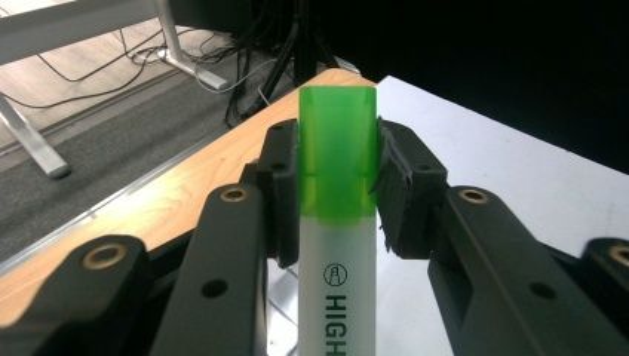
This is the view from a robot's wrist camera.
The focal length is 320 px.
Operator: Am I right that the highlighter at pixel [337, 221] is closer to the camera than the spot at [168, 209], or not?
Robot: yes
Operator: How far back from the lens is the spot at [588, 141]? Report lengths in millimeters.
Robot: Roughly 902 millimeters from the viewpoint.
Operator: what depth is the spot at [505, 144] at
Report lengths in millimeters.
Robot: That's 392 millimeters.
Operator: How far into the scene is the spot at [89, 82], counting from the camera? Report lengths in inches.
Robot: It's about 59.6 inches away.
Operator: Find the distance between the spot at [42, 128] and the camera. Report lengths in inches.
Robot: I'd estimate 50.1 inches.
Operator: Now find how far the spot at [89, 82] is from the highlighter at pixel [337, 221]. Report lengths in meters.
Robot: They're about 1.847 meters apart.
